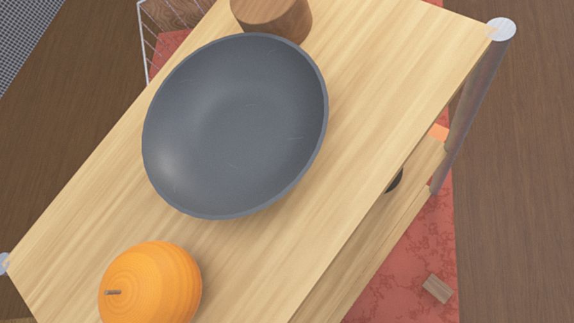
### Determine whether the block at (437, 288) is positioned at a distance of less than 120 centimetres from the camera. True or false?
True.

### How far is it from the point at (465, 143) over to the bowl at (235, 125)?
~137.2 centimetres.

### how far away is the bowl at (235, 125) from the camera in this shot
~26.5 centimetres.

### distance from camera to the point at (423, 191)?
~64.7 centimetres.

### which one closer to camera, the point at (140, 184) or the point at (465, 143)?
The point at (140, 184).

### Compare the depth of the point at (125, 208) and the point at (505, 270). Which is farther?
The point at (505, 270).

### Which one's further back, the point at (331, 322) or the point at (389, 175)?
The point at (331, 322).

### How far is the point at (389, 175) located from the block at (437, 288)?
~45.2 centimetres.

